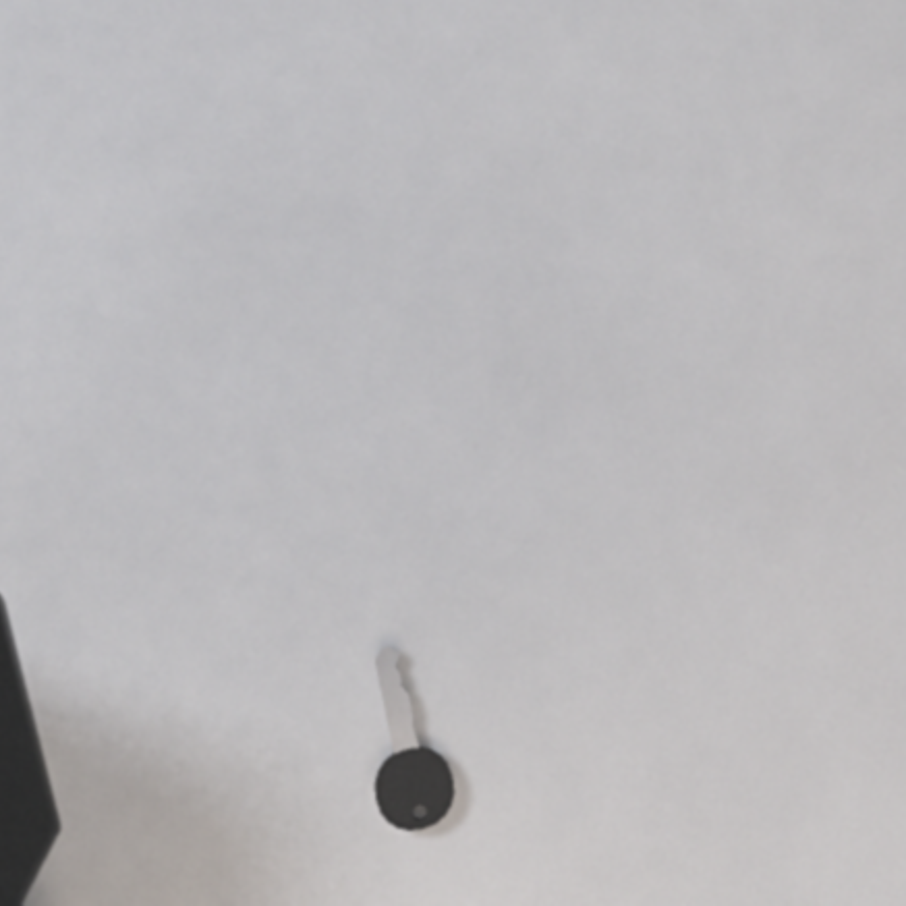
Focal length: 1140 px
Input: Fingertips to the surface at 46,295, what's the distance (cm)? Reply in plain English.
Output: 31.3 centimeters, roughly.
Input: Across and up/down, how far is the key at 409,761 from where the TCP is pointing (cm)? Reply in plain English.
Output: Go 4.7 centimeters left and 18.2 centimeters down.
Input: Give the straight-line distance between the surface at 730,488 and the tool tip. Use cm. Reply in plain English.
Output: 28.6 centimeters in a straight line.
